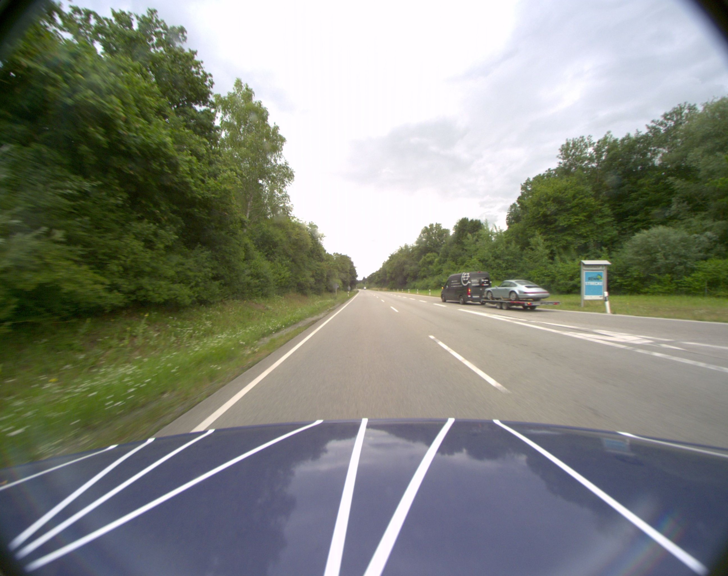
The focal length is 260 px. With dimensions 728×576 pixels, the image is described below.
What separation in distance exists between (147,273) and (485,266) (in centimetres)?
4521

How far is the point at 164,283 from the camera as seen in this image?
8.92 meters

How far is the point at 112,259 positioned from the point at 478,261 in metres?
46.4

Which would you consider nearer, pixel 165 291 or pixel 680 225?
pixel 165 291

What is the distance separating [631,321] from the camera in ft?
33.8

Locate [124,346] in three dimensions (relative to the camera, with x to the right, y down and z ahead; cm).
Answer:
(-638, 147, 676)

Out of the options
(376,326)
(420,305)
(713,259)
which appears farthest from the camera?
(713,259)

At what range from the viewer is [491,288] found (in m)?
18.1

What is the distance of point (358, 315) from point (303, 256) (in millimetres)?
16651

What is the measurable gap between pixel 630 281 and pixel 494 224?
18.7 metres

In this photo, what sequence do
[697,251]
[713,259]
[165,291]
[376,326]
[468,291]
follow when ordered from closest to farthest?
[165,291], [376,326], [468,291], [713,259], [697,251]

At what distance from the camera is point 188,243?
1236 cm

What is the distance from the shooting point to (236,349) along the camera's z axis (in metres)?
7.10

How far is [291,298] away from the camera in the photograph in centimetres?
2352

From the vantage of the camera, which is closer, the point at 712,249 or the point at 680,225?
the point at 712,249

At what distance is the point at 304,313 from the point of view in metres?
16.7

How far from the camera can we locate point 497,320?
446 inches

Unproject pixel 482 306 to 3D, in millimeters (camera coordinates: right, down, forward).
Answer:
(8534, 1160, 18627)

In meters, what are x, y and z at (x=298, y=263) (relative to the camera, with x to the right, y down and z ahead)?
(-7.70, -3.13, 29.31)

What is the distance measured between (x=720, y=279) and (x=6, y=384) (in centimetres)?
3790

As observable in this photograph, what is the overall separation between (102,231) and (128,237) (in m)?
0.69

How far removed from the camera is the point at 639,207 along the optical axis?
1387 inches

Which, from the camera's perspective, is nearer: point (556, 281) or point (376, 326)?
point (376, 326)
